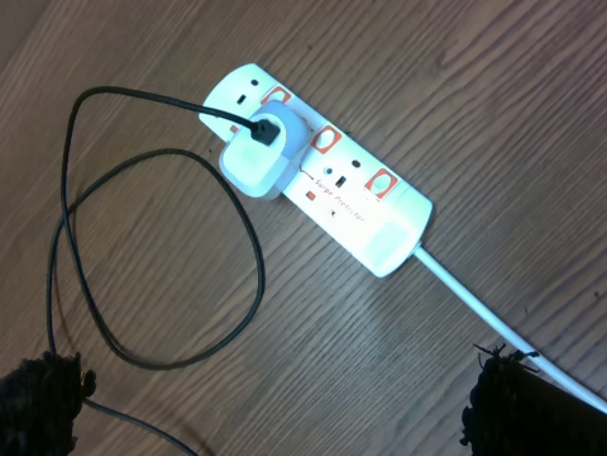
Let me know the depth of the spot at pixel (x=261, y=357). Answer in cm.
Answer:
Its depth is about 34.5 centimeters.
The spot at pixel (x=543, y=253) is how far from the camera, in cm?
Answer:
Maybe 29.2 centimeters.
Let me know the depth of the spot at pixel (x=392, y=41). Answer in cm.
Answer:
Approximately 32.7 centimeters.
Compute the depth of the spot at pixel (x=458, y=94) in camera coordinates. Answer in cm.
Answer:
Roughly 31.1 centimeters from the viewpoint.
